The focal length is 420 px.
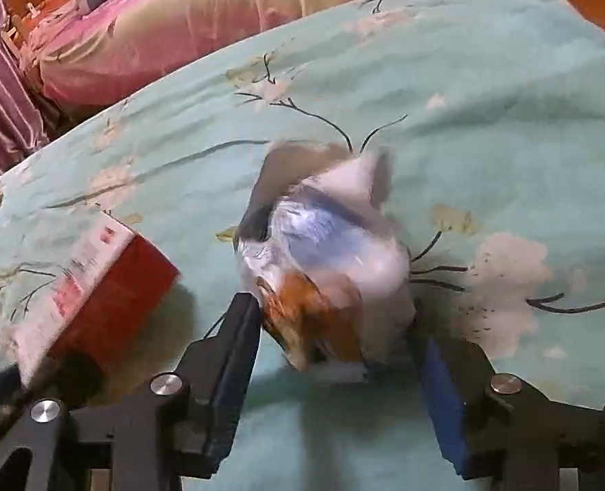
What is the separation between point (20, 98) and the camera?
178.9cm

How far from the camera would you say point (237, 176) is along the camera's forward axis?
20.7cm

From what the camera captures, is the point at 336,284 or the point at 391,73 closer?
the point at 336,284

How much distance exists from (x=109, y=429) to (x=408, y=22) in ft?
0.810

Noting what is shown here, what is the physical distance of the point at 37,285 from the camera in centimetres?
24.6

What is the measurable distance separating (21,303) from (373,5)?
0.318 meters

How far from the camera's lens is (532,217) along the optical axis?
124 millimetres

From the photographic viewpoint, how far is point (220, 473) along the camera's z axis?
121mm

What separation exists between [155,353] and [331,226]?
0.102 metres

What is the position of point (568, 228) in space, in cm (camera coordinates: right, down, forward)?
(8.4, -0.3, 11.5)

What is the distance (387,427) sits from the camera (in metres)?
0.109

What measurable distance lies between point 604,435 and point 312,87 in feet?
0.695

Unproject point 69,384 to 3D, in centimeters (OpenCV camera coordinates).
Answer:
(-9.2, 5.7, 14.2)

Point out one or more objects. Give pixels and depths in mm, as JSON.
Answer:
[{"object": "crumpled wrapper", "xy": [330, 260], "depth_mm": 100}]

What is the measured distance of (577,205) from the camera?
0.116m

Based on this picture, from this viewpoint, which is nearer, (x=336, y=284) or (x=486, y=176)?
(x=336, y=284)

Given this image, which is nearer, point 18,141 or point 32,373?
point 32,373

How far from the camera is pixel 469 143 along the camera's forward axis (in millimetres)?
153
